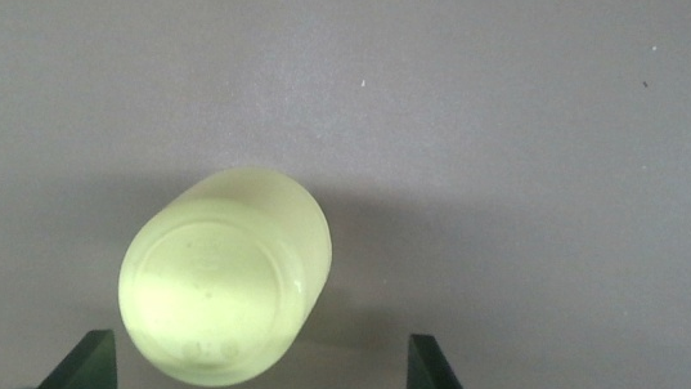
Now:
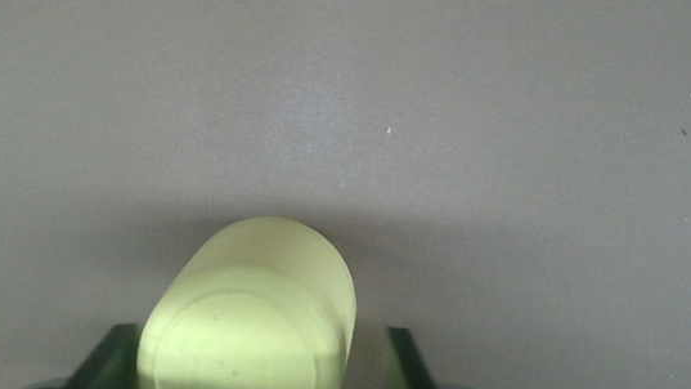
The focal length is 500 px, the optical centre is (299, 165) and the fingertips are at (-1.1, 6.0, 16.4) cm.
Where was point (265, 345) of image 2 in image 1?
[235, 269]
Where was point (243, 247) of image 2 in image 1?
[220, 189]
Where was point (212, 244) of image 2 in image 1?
[193, 190]
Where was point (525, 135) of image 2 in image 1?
[495, 88]
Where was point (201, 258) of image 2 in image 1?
[181, 198]
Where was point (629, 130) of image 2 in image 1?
[594, 83]
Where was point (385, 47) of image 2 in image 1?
[360, 2]
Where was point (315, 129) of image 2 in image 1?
[293, 82]
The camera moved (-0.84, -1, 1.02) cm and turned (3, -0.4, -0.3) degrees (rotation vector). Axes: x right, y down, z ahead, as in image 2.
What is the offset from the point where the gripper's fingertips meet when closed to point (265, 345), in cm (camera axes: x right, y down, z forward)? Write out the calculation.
Same point in image 1: (235, 269)
Lens distortion: small
Corrected for the turn = (235, 269) rotated by (-3, 0.4, 0.3) degrees = (237, 296)
Parallax in y = 296 - 345 = -49 px
Pixels from centre = 296 - 165 = 131 px
Depth = (focal length * move down - pixels from centre * move ahead) / parallax = (500 * (-1) - 131 * 1.02) / (-49) = (-500 - 133.62) / (-49) = -633.62 / (-49) = 12.9 cm
Right of the camera = (x - centre x) * depth / focal length = (265 - 299) * 12.9 / 500 = -0.9 cm
Down from the camera = (y - centre y) * depth / focal length = (345 - 165) * 12.9 / 500 = 4.6 cm
From the fingertips = (right, down, depth) - fingertips = (-0.9, 4.6, 12.9) - (-1.1, 6.0, 16.4) = (0.2, -1.4, -3.5) cm
Between the fingers? maybe
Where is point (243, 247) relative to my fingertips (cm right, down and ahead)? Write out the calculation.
Same point in image 1: (220, 189)
Lens distortion: small
Corrected for the turn = (220, 189) rotated by (-3, 0.4, 0.3) degrees = (223, 215)
Parallax in y = 215 - 247 = -32 px
Pixels from centre = 215 - 165 = 50 px
Depth = (focal length * move down - pixels from centre * move ahead) / parallax = (500 * (-1) - 50 * 1.02) / (-32) = (-500 - 51) / (-32) = -551 / (-32) = 17.2 cm
Right of the camera = (x - centre x) * depth / focal length = (243 - 299) * 17.2 / 500 = -1.9 cm
Down from the camera = (y - centre y) * depth / focal length = (247 - 165) * 17.2 / 500 = 2.8 cm
From the fingertips = (right, down, depth) - fingertips = (-1.9, 2.8, 17.2) - (-1.1, 6.0, 16.4) = (-0.8, -3.2, 0.8) cm
Between the fingers? no
